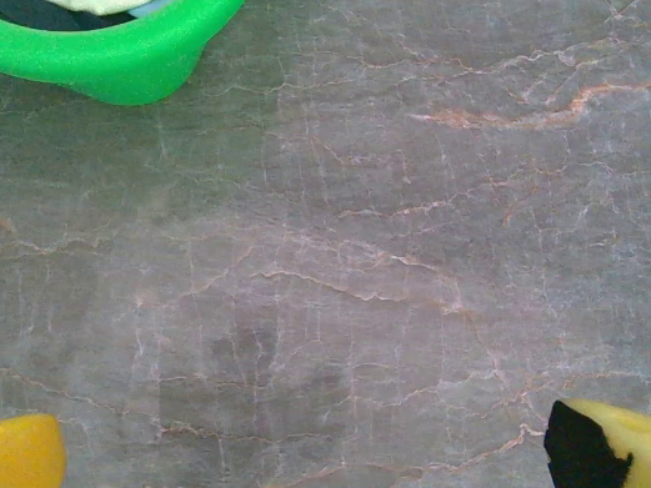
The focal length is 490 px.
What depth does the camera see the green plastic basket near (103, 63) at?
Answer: 0.147m
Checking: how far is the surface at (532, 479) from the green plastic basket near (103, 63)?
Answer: 0.251m
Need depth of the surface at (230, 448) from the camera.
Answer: 0.216m
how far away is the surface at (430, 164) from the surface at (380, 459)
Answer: 0.148m
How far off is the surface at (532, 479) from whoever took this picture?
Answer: 0.235m
